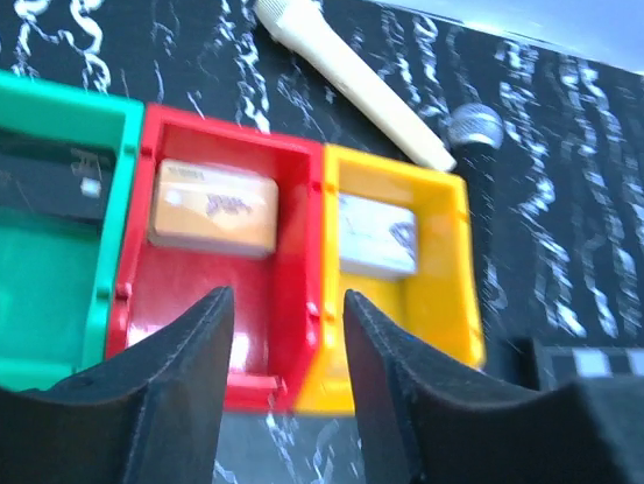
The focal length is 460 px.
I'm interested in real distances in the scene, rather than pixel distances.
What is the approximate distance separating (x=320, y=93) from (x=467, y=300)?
235mm

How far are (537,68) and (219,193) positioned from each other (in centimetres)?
46.5

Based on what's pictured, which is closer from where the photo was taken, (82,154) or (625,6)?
(82,154)

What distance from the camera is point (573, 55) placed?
2.049ft

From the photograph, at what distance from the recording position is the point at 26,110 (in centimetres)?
26.5

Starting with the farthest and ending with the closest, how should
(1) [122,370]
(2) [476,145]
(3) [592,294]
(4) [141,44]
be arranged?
(3) [592,294] → (2) [476,145] → (4) [141,44] → (1) [122,370]

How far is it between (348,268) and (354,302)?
240mm

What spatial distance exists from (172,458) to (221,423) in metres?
0.26

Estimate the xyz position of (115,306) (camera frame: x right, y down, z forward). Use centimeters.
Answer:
(-11.0, 3.4, 23.6)

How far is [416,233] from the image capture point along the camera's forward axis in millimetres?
388

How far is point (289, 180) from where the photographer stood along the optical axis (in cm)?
34.1

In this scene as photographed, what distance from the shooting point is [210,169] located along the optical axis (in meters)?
0.33

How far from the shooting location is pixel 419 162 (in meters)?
0.44

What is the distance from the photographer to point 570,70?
2.002 ft

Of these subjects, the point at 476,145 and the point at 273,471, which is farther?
the point at 476,145

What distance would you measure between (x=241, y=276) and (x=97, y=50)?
0.22m

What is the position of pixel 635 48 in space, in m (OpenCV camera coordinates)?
(0.419, -0.259, 0.634)

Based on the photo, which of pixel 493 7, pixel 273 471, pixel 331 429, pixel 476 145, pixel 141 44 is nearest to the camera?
pixel 273 471

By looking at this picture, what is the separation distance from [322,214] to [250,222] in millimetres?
59

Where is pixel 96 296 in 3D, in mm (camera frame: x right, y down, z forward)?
(-119, 29, 232)

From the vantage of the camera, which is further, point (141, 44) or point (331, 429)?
point (141, 44)

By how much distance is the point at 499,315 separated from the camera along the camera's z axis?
0.44 meters

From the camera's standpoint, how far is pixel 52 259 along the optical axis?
0.978 feet
